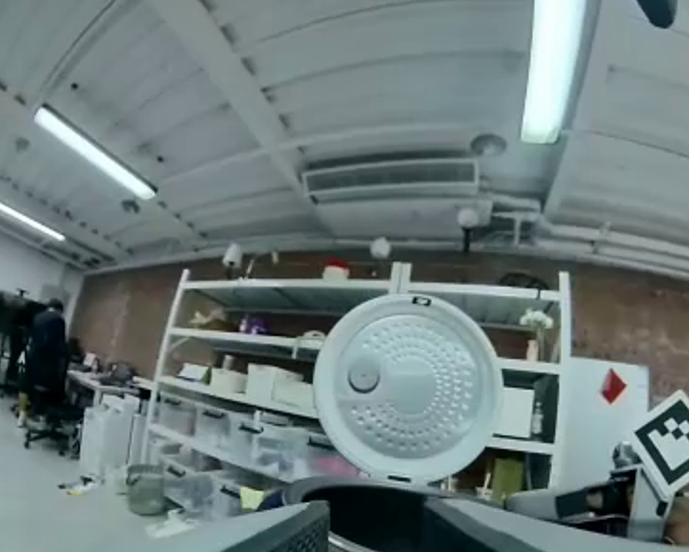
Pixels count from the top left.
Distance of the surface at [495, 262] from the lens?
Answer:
223.8 centimetres
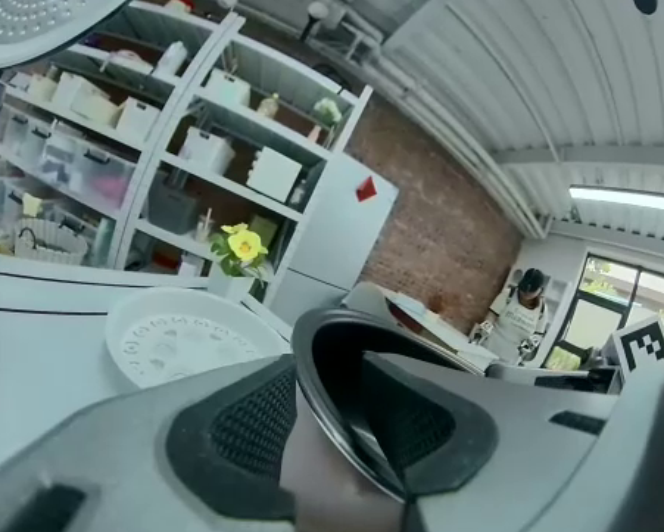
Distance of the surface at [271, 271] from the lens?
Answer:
138.4 centimetres
